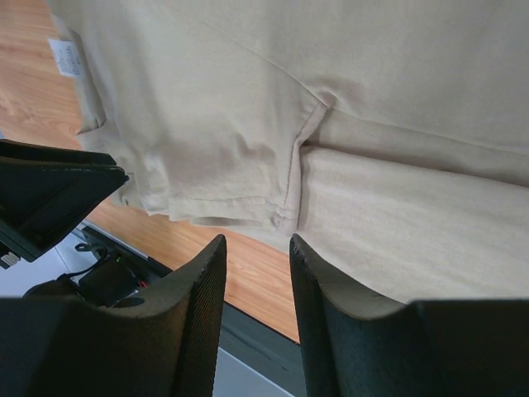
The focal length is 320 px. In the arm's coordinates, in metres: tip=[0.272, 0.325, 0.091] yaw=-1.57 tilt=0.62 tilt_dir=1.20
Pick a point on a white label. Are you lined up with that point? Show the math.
White label: pixel (67, 57)
Where the gripper would land if it went straight down: (318, 176)
Gap right in the image ≈ -0.236 m
Gap up in the image ≈ 0.038 m
Image right, in the arm's axes = (cos(yaw), sin(yaw)) = (cos(-1.57), sin(-1.57)) = (0.001, -1.000)
Image up, in the arm's axes = (-sin(yaw), cos(yaw)) = (1.000, 0.001)
Move = gap right * image right + gap up * image up = -0.236 * (0.001, -1.000) + 0.038 * (1.000, 0.001) = (0.038, 0.236) m
New position = tip + move = (0.272, 0.325) + (0.038, 0.236) = (0.310, 0.561) m
Distance to move = sqrt(0.038^2 + 0.236^2) = 0.239 m
Lined up (within 0.02 m)? 0.239 >= 0.02, so no
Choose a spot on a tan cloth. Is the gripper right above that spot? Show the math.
Tan cloth: pixel (402, 95)
Where the gripper would land if it went straight down: (318, 176)
Gap right in the image ≈ 0.034 m
Gap up in the image ≈ 0.056 m
Image right, in the arm's axes = (cos(yaw), sin(yaw)) = (cos(-1.57), sin(-1.57)) = (0.001, -1.000)
Image up, in the arm's axes = (-sin(yaw), cos(yaw)) = (1.000, 0.001)
Move = gap right * image right + gap up * image up = 0.034 * (0.001, -1.000) + 0.056 * (1.000, 0.001) = (0.056, -0.034) m
New position = tip + move = (0.272, 0.325) + (0.056, -0.034) = (0.328, 0.291) m
Distance to move = sqrt(0.056^2 + (-0.034)^2) = 0.066 m
Lined up (within 0.02 m)? 0.066 >= 0.02, so no
